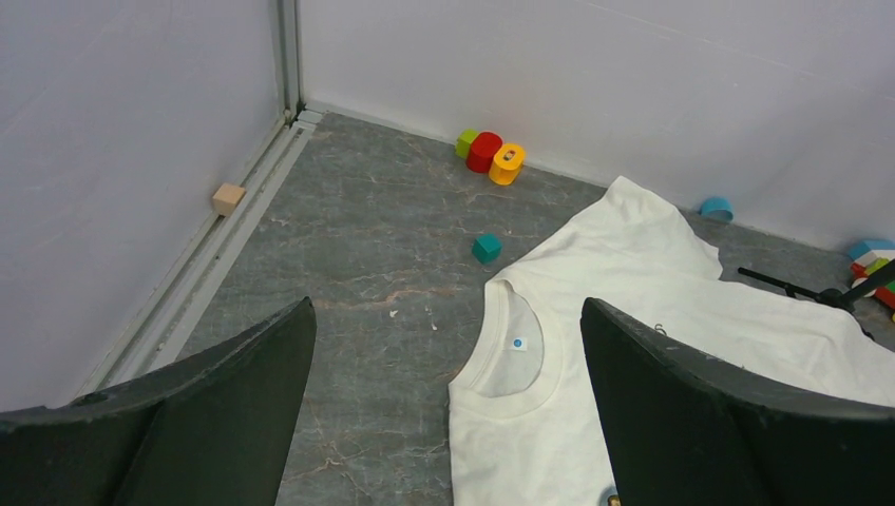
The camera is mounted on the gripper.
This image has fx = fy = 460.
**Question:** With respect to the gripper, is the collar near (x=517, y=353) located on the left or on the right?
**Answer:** right

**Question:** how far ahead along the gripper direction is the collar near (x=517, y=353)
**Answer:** 0.152 m

